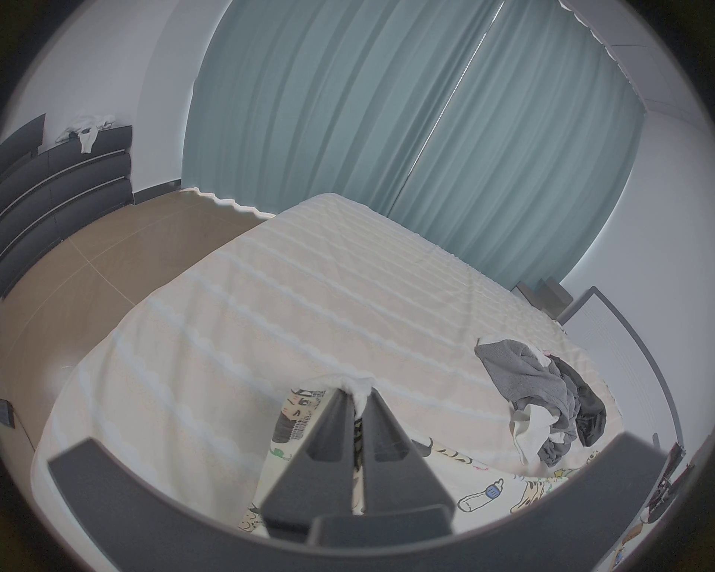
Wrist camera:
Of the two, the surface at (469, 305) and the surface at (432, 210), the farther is the surface at (432, 210).
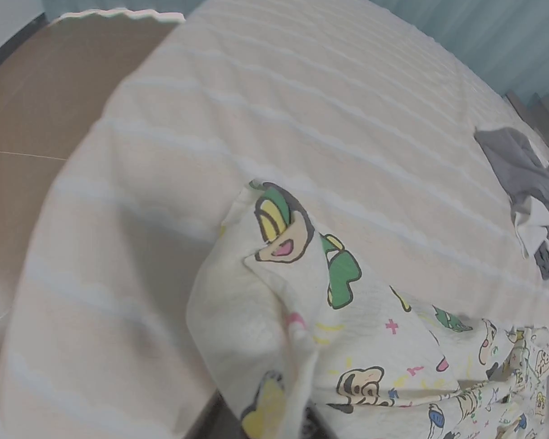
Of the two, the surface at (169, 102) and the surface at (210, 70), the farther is the surface at (210, 70).
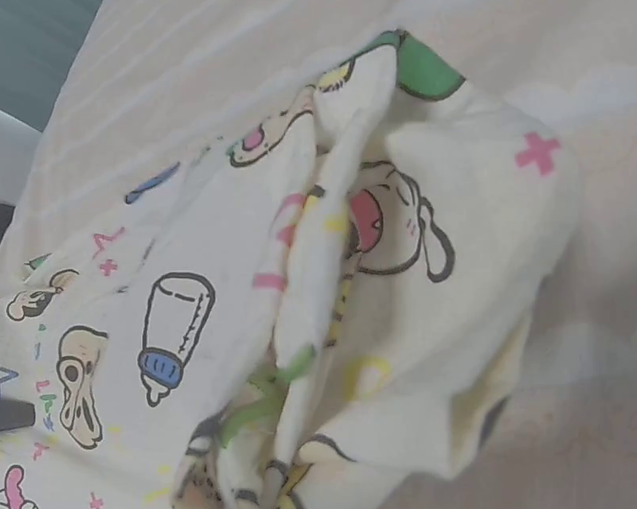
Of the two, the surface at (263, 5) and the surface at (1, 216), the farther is the surface at (1, 216).
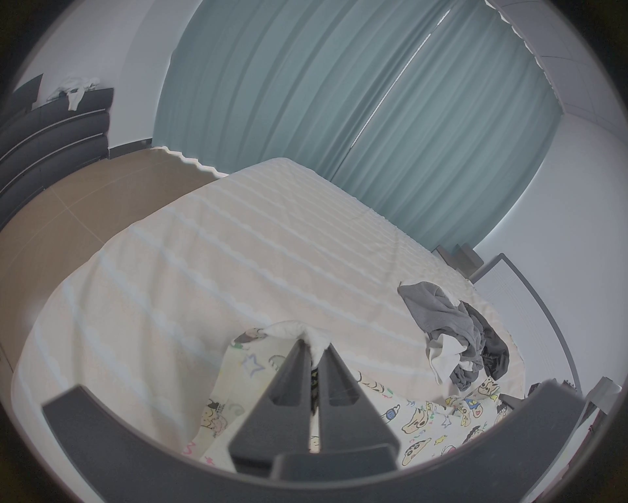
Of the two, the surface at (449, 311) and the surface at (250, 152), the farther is the surface at (250, 152).
